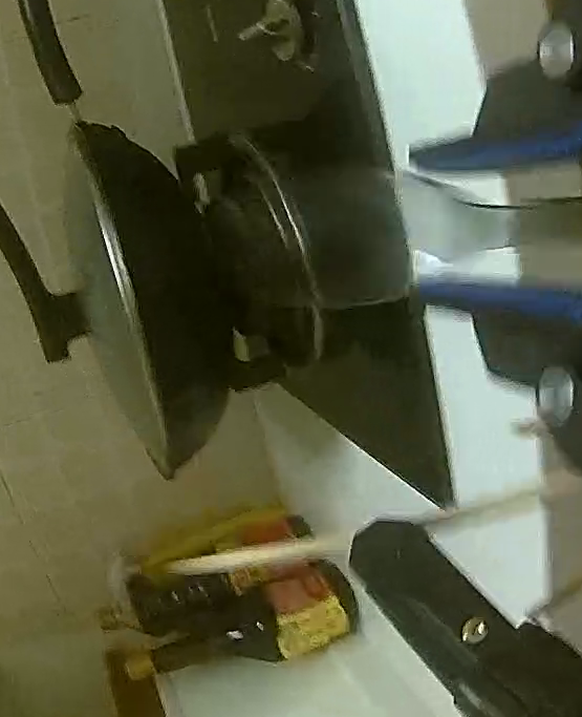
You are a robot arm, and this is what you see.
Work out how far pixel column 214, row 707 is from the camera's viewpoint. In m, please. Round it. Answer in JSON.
{"value_m": 0.69}
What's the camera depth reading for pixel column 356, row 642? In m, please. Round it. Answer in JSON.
{"value_m": 0.74}
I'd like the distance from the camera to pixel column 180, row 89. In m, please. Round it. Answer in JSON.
{"value_m": 0.72}
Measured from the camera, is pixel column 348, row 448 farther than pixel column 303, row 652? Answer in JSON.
{"value": false}
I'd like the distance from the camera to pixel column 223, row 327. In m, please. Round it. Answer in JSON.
{"value_m": 0.50}
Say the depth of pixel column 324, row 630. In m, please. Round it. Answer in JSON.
{"value_m": 0.70}
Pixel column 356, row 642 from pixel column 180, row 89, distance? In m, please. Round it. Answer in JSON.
{"value_m": 0.71}
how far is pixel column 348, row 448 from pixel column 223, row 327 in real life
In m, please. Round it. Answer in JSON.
{"value_m": 0.16}
